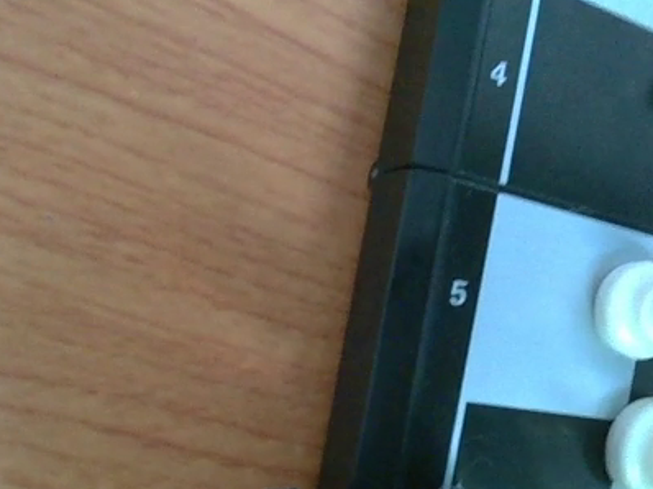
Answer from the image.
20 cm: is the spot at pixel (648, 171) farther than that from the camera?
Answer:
No.
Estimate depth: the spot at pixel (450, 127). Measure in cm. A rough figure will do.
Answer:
9 cm.
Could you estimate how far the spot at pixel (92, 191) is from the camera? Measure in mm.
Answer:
93 mm.
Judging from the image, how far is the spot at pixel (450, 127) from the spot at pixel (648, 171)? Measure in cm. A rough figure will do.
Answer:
4 cm.
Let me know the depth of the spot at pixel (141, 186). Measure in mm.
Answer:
95 mm.
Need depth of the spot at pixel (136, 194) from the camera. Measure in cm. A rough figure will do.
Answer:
10 cm.
